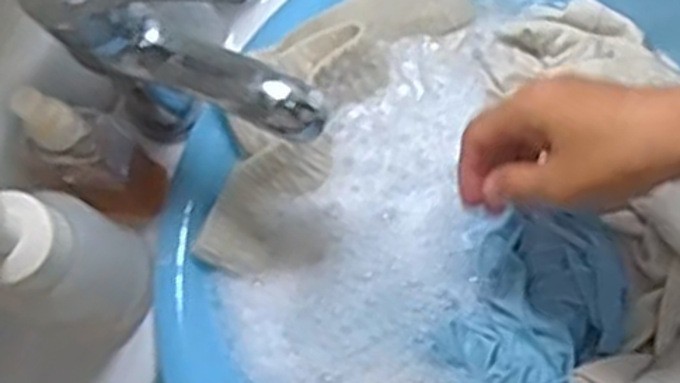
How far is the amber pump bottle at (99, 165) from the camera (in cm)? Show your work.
Opposite edges: (10, 115), (167, 193)
Actual size: about 9.0 cm
Size in pixels = sqrt((167 - 10)^2 + (193 - 115)^2) = 175 px
Focal length: about 1040 px
Distance = focal length * actual size / size in pixels = 1040 * 9.0 / 175 = 53.5 cm
